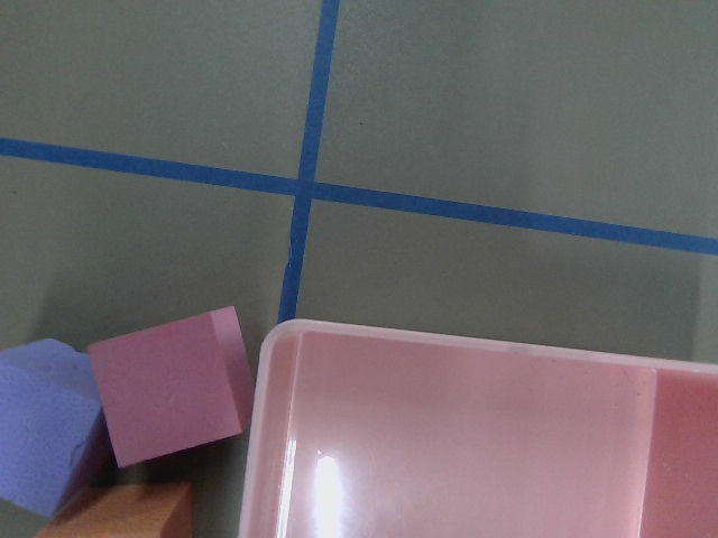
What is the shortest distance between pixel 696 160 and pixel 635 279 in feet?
0.278

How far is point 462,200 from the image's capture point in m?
0.315

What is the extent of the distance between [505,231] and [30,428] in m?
0.273

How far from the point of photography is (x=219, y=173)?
12.03 inches

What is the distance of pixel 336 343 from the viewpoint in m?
0.307

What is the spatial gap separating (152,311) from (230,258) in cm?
5.5

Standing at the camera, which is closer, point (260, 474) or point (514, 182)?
point (260, 474)

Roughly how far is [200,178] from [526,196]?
0.646 feet

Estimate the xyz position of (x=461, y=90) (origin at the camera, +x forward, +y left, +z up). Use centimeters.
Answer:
(31.5, -6.2, 10.8)

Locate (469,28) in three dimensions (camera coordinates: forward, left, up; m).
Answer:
(0.315, -0.067, 0.146)

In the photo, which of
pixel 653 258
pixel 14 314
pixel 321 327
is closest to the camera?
pixel 321 327

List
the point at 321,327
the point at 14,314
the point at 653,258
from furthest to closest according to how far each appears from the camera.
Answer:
the point at 653,258 → the point at 14,314 → the point at 321,327

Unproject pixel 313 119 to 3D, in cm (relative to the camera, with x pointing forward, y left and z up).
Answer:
(30.9, 2.7, 8.8)

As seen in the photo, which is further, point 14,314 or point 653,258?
point 653,258

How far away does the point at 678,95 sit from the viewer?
12.73 inches

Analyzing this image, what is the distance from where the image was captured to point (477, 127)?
315mm

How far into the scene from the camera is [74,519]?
0.261m

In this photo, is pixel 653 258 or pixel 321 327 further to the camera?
pixel 653 258

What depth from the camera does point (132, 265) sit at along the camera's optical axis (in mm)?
302

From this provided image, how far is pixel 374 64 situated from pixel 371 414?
210 millimetres

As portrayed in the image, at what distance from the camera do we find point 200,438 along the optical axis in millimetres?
247

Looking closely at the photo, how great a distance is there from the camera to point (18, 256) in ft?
0.978

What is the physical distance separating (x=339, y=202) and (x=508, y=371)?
0.475ft
